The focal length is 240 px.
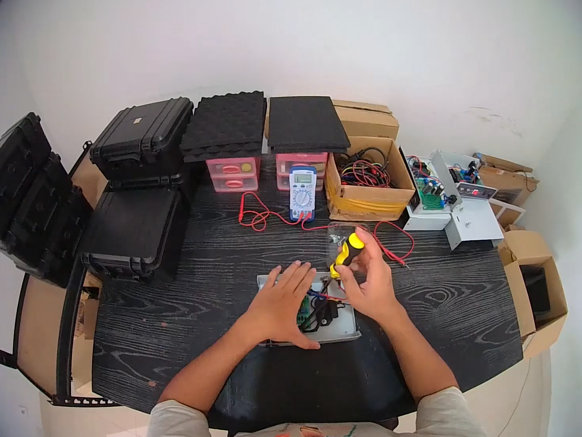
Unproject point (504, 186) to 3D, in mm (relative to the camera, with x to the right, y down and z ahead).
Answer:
(1569, -243, 1251)

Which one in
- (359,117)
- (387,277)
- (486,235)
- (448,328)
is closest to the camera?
(387,277)

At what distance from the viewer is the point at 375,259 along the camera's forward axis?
32.8 centimetres

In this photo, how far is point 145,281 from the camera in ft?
1.679

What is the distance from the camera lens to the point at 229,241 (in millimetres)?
601

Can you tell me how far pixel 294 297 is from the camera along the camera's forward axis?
442mm

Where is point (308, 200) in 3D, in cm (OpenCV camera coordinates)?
(4.4, -4.5, 61.0)

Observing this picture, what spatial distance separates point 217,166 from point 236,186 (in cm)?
8.6

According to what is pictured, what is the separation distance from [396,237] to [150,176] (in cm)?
68.7

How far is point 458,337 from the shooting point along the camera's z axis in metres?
0.450

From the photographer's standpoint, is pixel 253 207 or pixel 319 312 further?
pixel 253 207

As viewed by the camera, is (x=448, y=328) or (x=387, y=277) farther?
(x=448, y=328)

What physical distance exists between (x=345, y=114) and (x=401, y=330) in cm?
82.1

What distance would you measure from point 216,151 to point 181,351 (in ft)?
1.519

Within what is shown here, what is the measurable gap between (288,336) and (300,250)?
0.242 metres

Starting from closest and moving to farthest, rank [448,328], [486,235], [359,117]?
[448,328] → [486,235] → [359,117]

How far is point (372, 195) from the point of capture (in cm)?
54.8

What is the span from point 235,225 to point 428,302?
21.27 inches

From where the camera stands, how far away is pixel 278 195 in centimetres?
70.8

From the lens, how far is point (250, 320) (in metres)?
0.380

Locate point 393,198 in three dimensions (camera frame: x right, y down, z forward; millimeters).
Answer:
(247, -50, 549)

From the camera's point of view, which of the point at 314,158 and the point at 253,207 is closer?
the point at 314,158

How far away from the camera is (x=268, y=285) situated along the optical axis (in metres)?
0.456
